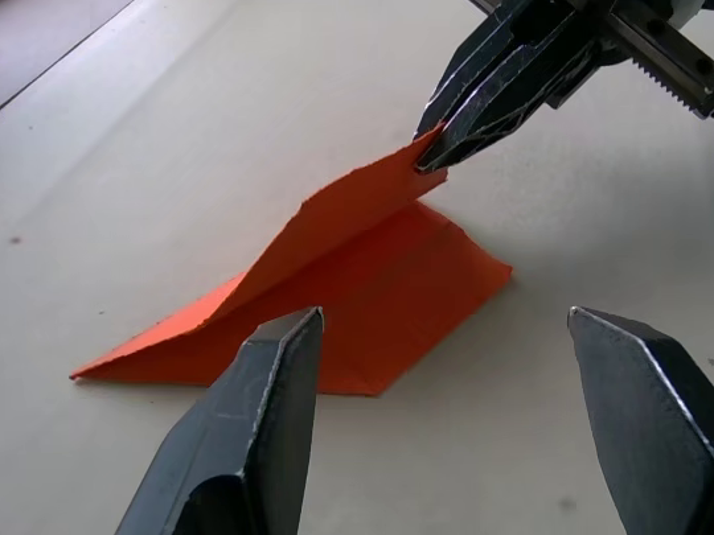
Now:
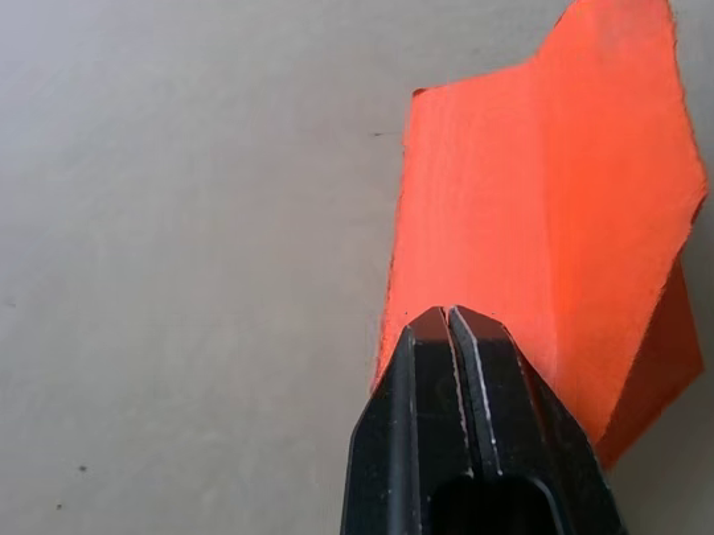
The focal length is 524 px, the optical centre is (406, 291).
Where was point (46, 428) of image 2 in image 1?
[155, 408]
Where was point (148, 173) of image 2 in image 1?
[225, 258]
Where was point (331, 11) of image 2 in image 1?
[355, 153]
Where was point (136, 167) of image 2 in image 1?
[218, 254]
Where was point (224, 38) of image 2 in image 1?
[281, 170]
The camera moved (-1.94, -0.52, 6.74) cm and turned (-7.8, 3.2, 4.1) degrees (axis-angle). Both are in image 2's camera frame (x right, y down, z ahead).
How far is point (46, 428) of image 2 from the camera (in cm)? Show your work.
Same point in image 1: (155, 408)
Lens distortion: small
With the camera's turn undone = (155, 408) rotated by (7.8, -3.2, -4.1) degrees = (131, 356)
Shift in x = 131 - 46 = 85 px
Pixels from centre = 131 - 406 = -275 px
Depth = (focal length * move right - pixels from centre * move ahead) / shift = (524 * (-1.94) - (-275) * 6.74) / 85 = (-1016.56 - (-1853.5)) / 85 = 836.94 / 85 = 9.8 cm
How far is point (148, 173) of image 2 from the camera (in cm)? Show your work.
Same point in image 1: (225, 258)
Lens distortion: small
With the camera's turn undone = (225, 258) rotated by (7.8, -3.2, -4.1) degrees = (184, 199)
Shift in x = 184 - 148 = 36 px
Pixels from centre = 184 - 406 = -222 px
Depth = (focal length * move right - pixels from centre * move ahead) / shift = (524 * (-1.94) - (-222) * 6.74) / 36 = (-1016.56 - (-1496.28)) / 36 = 479.72 / 36 = 13.3 cm
